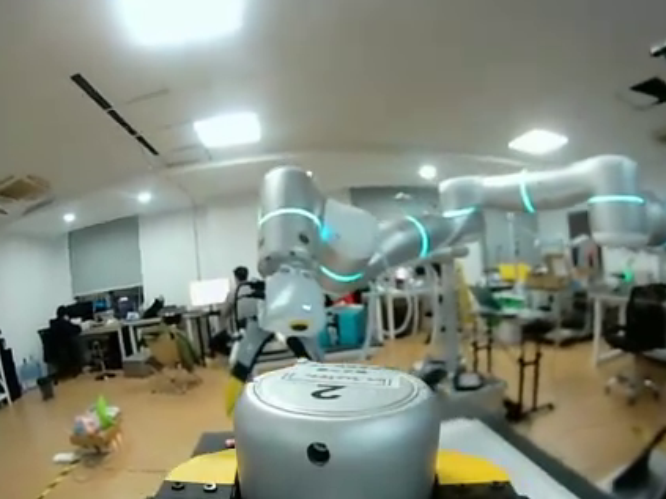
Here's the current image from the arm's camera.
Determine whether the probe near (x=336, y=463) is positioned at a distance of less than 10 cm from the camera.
yes
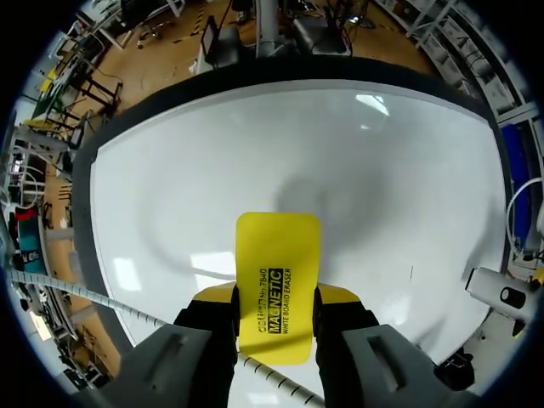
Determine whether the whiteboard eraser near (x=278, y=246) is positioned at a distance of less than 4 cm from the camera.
no
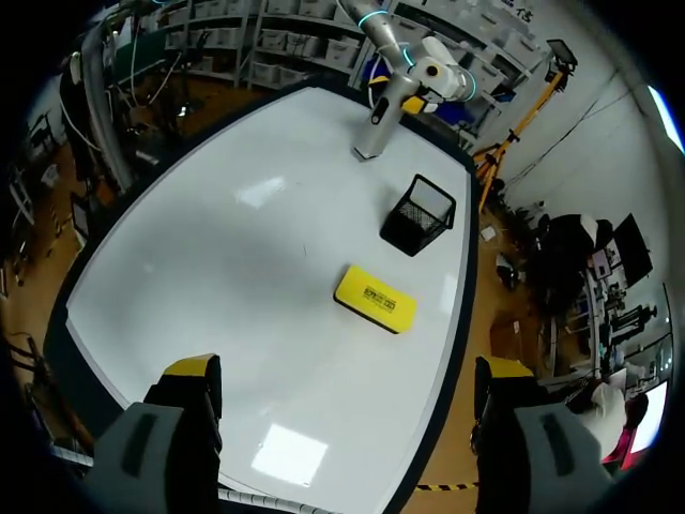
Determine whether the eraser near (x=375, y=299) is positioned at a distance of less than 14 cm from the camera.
no
